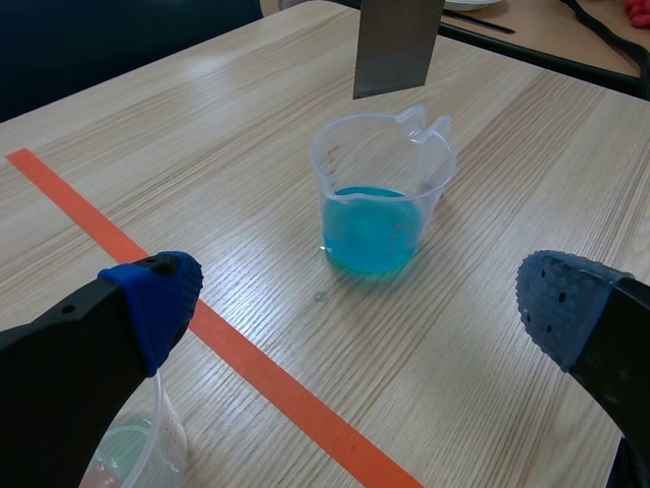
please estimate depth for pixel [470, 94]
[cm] Approximately 47.9 centimetres
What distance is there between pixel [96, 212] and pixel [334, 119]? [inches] Approximately 10.0 inches
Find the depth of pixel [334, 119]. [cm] Approximately 43.8 centimetres
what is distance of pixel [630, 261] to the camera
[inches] Approximately 12.4 inches
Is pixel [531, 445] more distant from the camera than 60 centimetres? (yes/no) No
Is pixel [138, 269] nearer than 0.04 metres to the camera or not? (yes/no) No
